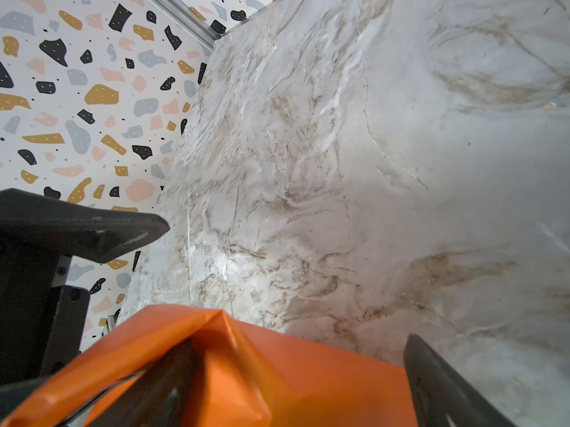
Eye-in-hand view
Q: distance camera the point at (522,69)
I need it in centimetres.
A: 14.3 centimetres.
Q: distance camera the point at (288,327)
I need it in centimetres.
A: 22.6 centimetres.
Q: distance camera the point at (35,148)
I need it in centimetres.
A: 51.2 centimetres.
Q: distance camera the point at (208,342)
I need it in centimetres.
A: 9.3 centimetres.
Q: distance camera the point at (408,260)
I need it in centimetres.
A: 16.5 centimetres.
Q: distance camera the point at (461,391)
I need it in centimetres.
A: 6.4 centimetres.
